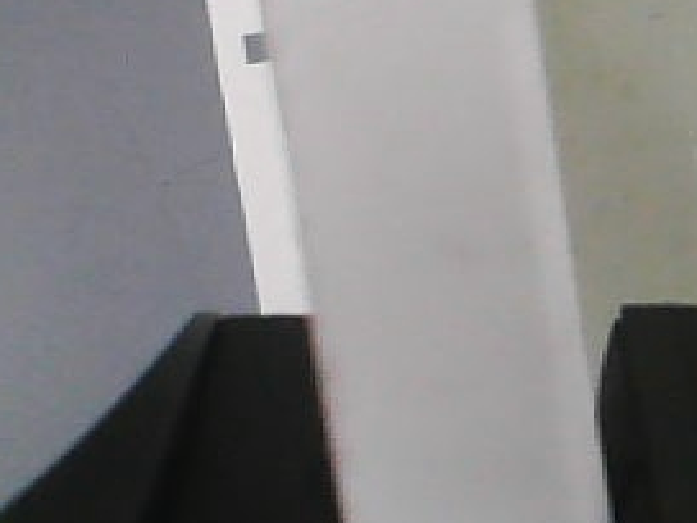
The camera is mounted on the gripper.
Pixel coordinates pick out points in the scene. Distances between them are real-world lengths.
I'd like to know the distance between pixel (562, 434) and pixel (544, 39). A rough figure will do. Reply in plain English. Best guess: 9 inches.
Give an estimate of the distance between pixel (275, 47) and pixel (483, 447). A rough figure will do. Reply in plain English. 1 inch
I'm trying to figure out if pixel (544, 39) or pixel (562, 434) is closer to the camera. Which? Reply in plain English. Pixel (562, 434) sits closer.
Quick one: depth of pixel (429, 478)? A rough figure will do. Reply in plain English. Pixel (429, 478) sits about 3 inches away.
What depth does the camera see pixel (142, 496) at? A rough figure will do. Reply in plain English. Approximately 3 inches.
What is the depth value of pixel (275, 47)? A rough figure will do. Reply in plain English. Roughly 3 inches.
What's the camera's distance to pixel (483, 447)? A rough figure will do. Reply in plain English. It's 3 inches away.
